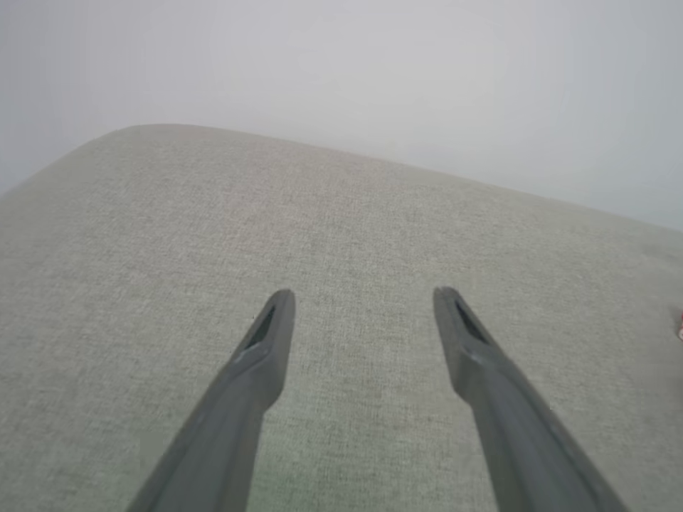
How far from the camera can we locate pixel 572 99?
1.562 ft

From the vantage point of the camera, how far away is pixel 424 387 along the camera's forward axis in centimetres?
17.9

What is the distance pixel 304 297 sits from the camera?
0.21m

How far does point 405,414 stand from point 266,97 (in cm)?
49.4

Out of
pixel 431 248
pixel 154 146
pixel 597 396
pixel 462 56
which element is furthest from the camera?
pixel 462 56

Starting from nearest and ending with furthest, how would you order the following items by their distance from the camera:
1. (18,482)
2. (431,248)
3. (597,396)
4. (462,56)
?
(18,482) → (597,396) → (431,248) → (462,56)

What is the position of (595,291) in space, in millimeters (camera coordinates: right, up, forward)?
(190, -27, 250)

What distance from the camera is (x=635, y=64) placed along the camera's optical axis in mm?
436

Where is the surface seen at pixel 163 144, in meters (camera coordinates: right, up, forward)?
(-0.185, 0.117, 0.369)

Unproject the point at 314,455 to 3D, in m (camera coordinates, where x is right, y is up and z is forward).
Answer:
(-0.012, -0.085, 0.153)

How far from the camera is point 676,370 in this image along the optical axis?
8.02 inches

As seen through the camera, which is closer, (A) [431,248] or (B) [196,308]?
(B) [196,308]

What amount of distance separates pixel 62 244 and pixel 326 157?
0.24m

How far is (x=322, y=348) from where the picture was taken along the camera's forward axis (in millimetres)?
189

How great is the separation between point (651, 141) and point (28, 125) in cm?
100.9

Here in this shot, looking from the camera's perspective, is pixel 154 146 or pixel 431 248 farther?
pixel 154 146

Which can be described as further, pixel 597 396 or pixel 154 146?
pixel 154 146

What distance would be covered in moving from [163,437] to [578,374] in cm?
21.5

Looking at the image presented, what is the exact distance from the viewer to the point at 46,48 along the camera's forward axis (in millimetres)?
508

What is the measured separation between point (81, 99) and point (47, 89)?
54mm

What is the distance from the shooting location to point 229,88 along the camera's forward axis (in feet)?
1.70

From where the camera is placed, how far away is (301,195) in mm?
302

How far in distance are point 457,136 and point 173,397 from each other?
510mm
